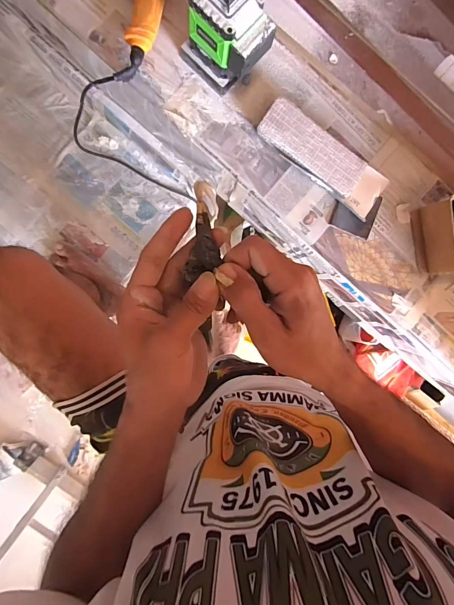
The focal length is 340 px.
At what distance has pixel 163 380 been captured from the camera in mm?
258

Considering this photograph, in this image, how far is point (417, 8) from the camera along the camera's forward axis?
570 mm

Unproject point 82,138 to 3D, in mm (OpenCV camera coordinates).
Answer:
(-331, -382, 791)

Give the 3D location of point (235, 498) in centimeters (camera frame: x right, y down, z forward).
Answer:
(0.9, 15.3, 27.4)

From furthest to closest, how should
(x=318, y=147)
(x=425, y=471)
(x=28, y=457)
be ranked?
(x=28, y=457), (x=318, y=147), (x=425, y=471)

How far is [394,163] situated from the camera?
0.589 m

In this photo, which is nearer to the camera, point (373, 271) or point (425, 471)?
point (425, 471)

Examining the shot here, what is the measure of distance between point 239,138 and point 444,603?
0.592m

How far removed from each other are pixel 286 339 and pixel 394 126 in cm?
54.3

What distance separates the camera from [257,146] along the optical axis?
570 mm

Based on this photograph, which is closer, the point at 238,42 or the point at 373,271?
the point at 238,42

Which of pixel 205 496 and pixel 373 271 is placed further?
pixel 373 271

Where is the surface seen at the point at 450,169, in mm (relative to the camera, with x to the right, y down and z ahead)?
(419, -248, 590)

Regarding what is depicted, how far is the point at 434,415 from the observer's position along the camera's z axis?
141.0cm

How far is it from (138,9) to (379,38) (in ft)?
1.329

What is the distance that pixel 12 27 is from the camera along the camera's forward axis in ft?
2.312

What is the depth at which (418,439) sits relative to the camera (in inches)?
12.01

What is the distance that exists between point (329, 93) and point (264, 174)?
186 mm

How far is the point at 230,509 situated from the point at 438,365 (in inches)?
23.01

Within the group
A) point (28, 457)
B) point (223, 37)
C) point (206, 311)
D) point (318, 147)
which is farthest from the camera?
point (28, 457)

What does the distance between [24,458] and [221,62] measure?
1.378 meters

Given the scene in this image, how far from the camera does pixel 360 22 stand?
0.544m

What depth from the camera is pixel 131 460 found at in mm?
291
